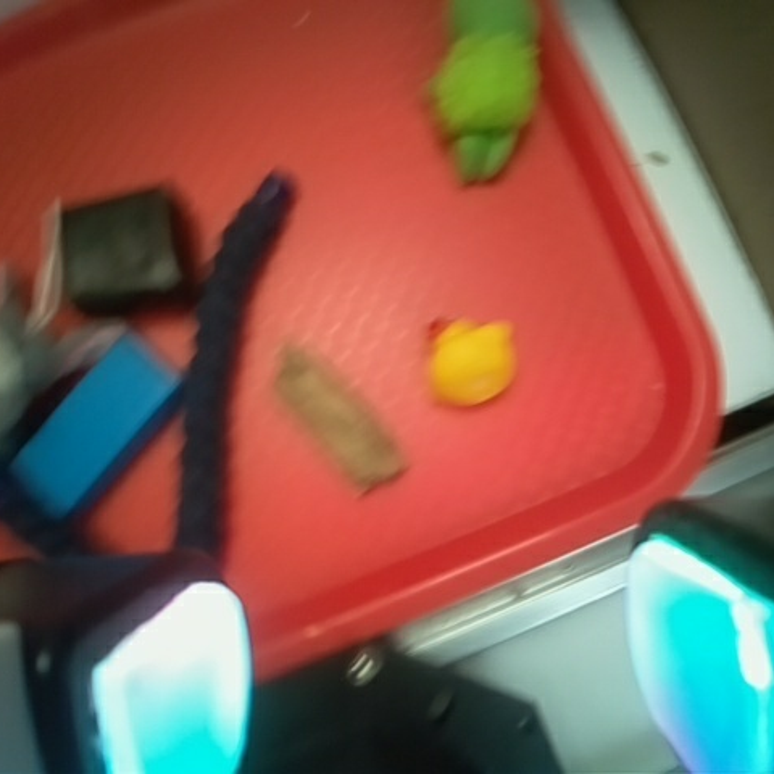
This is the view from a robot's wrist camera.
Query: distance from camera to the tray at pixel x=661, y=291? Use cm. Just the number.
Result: 22.0
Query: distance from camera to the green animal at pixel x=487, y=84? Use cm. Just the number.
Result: 21.6
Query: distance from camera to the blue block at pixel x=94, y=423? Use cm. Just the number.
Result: 19.5
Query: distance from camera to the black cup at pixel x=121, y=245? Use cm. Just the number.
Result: 19.5
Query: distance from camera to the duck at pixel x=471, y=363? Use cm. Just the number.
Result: 21.0
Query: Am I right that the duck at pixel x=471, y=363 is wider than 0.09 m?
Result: No.
